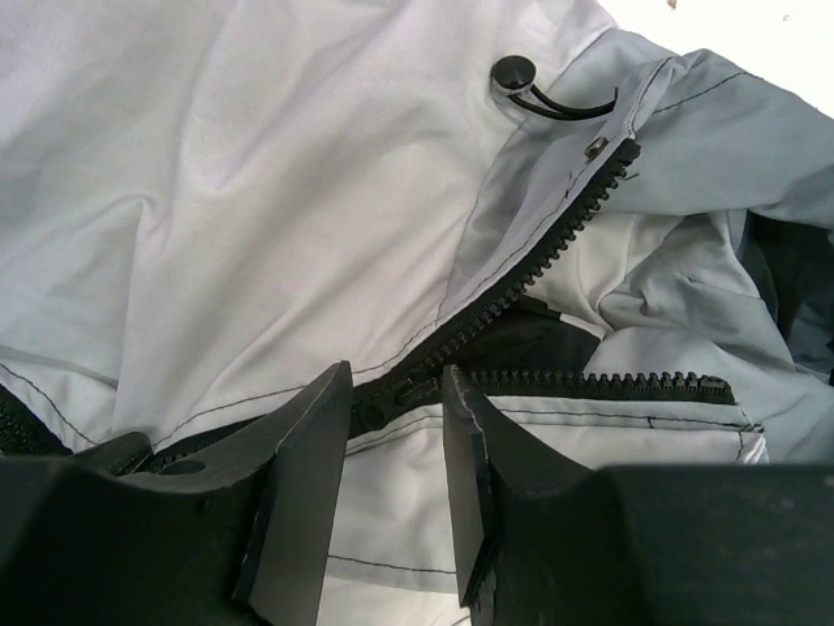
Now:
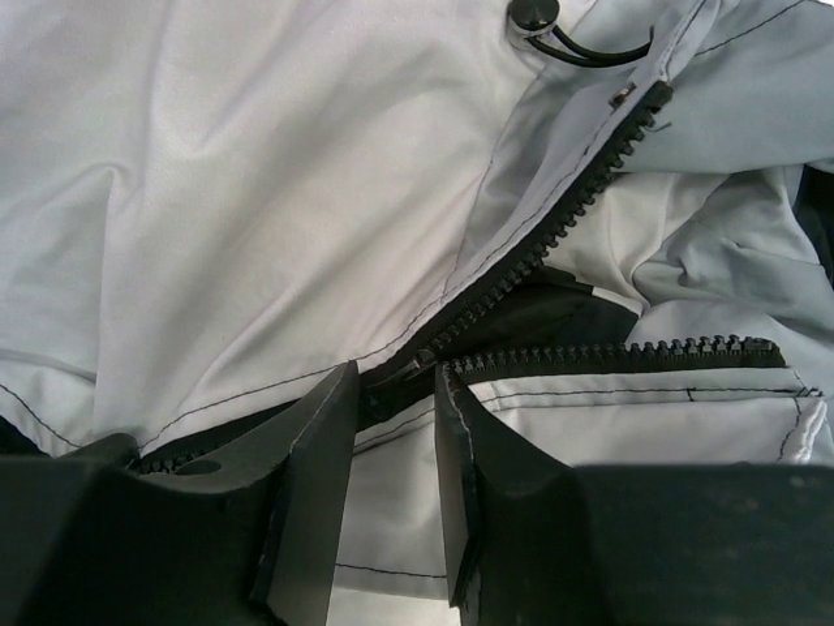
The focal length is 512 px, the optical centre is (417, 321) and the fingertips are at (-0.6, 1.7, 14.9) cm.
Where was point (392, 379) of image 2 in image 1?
[386, 394]
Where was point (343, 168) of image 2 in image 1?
[343, 204]
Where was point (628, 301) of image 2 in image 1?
[592, 327]
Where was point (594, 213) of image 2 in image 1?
[570, 247]
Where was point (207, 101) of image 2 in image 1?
[229, 147]
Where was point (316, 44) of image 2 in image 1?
[323, 100]
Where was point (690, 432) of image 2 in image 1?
[646, 455]
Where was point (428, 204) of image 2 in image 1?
[417, 236]
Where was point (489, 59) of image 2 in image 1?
[474, 113]
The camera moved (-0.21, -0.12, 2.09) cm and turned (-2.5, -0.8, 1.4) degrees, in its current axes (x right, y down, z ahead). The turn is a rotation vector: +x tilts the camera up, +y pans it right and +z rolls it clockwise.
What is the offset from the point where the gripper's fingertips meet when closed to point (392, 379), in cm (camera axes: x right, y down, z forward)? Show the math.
Match in image 1: (386, 394)
Lens distortion: small
With the camera's turn undone = (386, 394) rotated by (2.5, 0.8, -1.4) degrees = (395, 372)
Disparity in y = 372 - 379 = -7 px, too small to triangulate
Depth by eye ~ 15.5 cm
Right of the camera = (x - centre x) * depth / focal length = (392 - 417) * 15.5 / 512 = -0.8 cm
Down from the camera = (y - centre y) * depth / focal length = (379 - 321) * 15.5 / 512 = 1.8 cm
From the fingertips = (right, down, depth) - fingertips = (-0.8, 1.8, 15.5) - (-0.6, 1.7, 14.9) = (-0.2, 0.1, 0.6) cm
Would closing now pinch that exact spot? yes
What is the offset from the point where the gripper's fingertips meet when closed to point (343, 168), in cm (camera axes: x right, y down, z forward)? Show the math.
Match in image 1: (343, 204)
Lens distortion: small
With the camera's turn undone = (343, 204) rotated by (2.5, 0.8, -1.4) degrees = (346, 182)
Disparity in y = 182 - 168 = 14 px
Pixels from centre = 182 - 321 = -139 px
Depth = (focal length * move down - pixels from centre * move ahead) / disparity = (512 * (-0.12) - (-139) * 2.09) / 14 = (-61.44 - (-290.51)) / 14 = 229.07 / 14 = 16.4 cm
Right of the camera = (x - centre x) * depth / focal length = (343 - 417) * 16.4 / 512 = -2.4 cm
Down from the camera = (y - centre y) * depth / focal length = (168 - 321) * 16.4 / 512 = -4.9 cm
From the fingertips = (right, down, depth) - fingertips = (-2.4, -4.9, 16.4) - (-0.6, 1.7, 14.9) = (-1.8, -6.6, 1.5) cm
Would closing now pinch that exact spot? no
